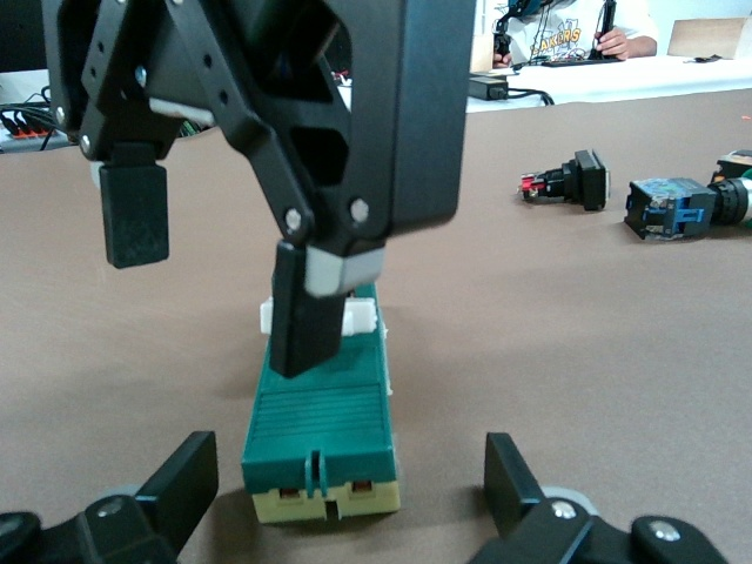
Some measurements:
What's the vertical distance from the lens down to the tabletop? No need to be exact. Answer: ~13 centimeters
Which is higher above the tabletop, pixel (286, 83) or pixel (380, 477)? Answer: Pixel (286, 83)
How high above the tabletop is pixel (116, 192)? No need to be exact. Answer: ~9 centimeters
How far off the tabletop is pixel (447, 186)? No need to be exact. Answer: ~10 centimeters
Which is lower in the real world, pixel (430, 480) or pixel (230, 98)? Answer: Pixel (430, 480)
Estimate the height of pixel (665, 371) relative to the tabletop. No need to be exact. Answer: ~0 centimeters
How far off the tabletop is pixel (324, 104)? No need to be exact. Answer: ~11 centimeters
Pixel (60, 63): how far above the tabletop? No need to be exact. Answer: ~13 centimeters
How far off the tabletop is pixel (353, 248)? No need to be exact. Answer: ~8 centimeters
